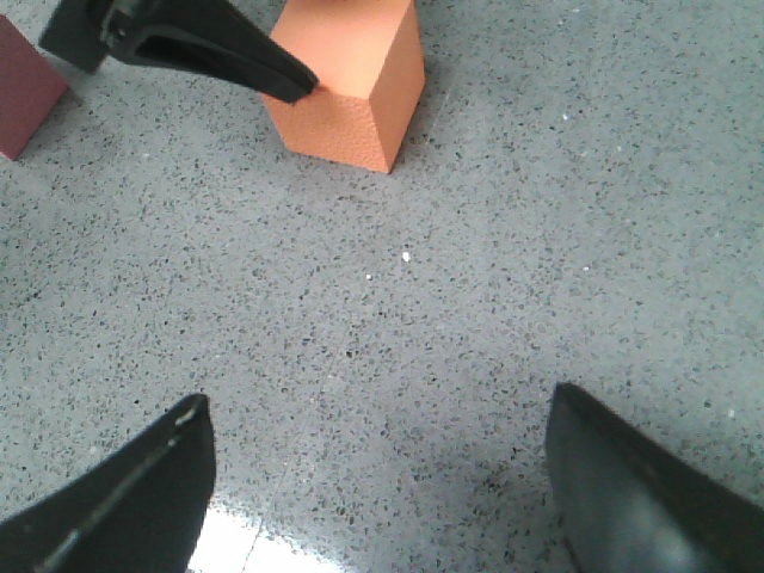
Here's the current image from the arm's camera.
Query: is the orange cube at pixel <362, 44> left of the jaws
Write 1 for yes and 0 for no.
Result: 1
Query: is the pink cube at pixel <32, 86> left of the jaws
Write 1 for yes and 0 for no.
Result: 1
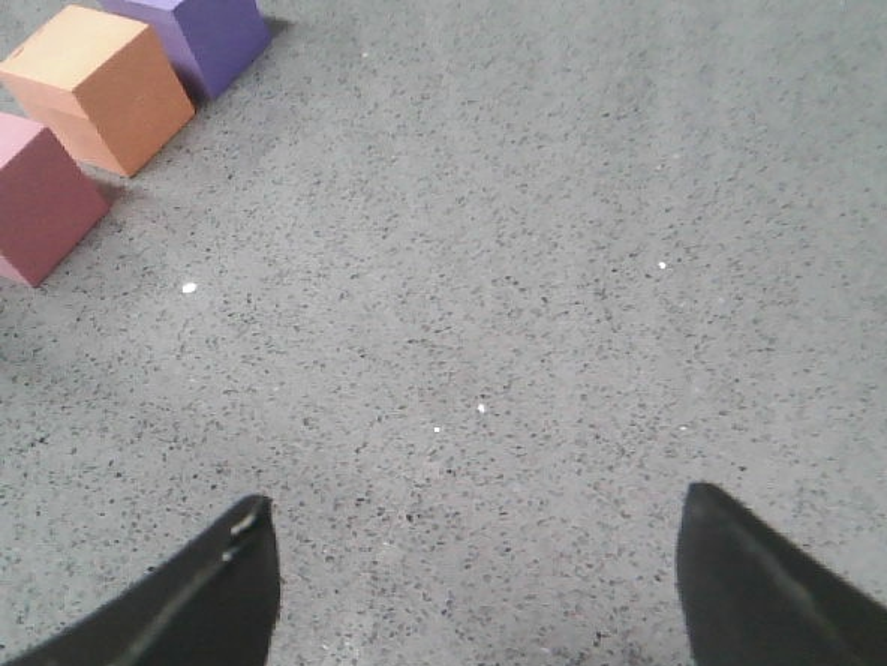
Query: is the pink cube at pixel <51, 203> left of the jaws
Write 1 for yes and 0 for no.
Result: 1
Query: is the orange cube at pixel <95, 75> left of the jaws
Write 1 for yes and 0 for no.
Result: 1
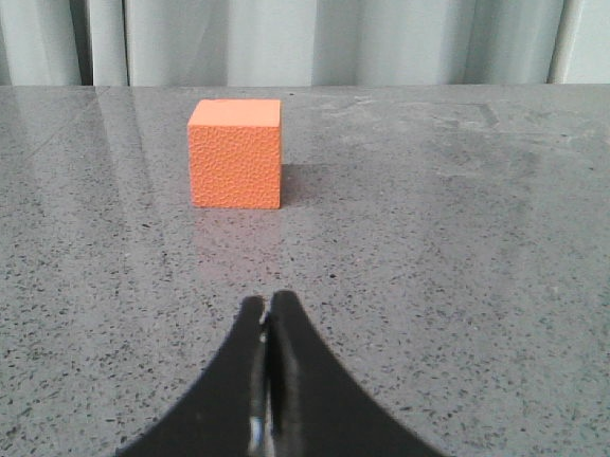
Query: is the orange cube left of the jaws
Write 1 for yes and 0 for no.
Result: 1
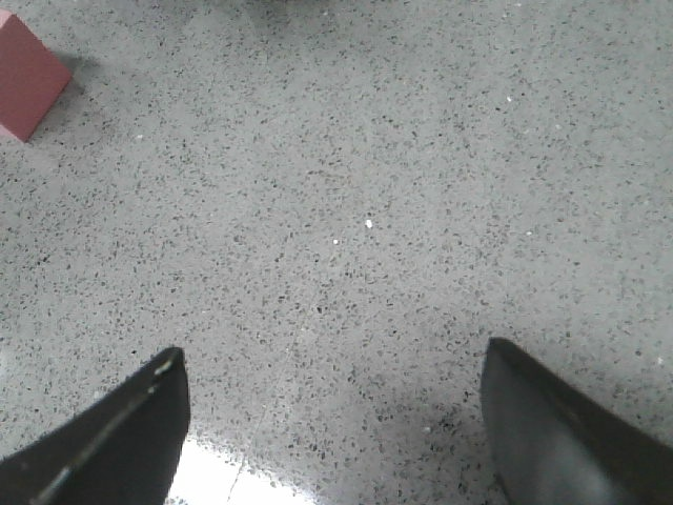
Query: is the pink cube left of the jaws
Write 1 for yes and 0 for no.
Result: 1
